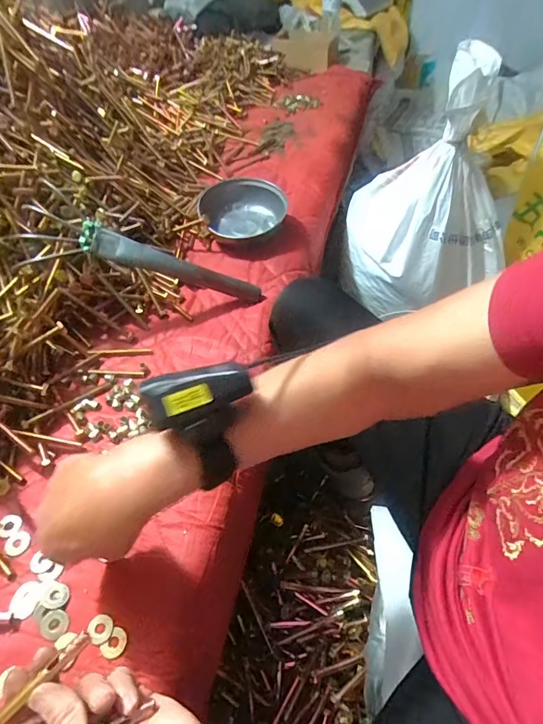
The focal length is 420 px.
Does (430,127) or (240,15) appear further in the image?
(430,127)

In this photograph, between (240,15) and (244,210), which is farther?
(240,15)

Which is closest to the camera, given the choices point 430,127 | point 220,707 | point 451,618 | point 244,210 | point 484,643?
point 484,643

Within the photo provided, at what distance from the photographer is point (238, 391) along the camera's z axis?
0.272 metres

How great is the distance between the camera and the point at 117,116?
777 millimetres

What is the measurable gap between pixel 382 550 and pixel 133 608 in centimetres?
29.9

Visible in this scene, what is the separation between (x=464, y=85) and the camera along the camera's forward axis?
0.667m

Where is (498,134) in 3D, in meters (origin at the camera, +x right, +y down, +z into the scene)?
(0.803, -0.802, 1.527)

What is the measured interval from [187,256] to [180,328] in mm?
156

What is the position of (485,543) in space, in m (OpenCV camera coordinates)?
(0.166, 0.142, 0.318)

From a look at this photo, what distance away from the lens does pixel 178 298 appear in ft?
2.006

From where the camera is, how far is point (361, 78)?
1.331m

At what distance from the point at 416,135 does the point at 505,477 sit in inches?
78.49

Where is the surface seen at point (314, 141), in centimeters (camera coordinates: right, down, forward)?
(9.8, -49.9, 98.8)

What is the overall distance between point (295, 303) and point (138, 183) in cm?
36.5

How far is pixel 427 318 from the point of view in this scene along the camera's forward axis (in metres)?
0.294

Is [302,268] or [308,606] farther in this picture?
[302,268]

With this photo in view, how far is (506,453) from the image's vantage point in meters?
0.304

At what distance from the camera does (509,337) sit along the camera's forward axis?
23.9 centimetres

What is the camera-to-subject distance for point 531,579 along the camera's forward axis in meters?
0.253

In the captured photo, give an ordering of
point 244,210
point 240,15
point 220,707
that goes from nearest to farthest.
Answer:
point 220,707 → point 244,210 → point 240,15

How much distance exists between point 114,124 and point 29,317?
18.05 inches

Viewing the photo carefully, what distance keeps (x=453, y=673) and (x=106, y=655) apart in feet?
0.890
